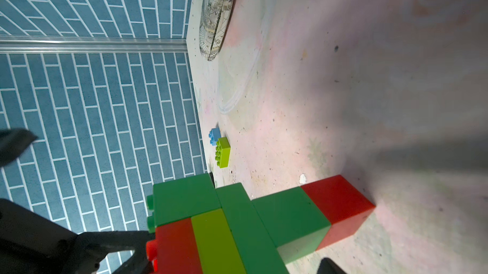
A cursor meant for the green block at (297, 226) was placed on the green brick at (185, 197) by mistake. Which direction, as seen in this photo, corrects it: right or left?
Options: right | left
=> right
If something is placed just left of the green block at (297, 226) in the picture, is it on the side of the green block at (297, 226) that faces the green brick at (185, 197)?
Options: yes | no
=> yes
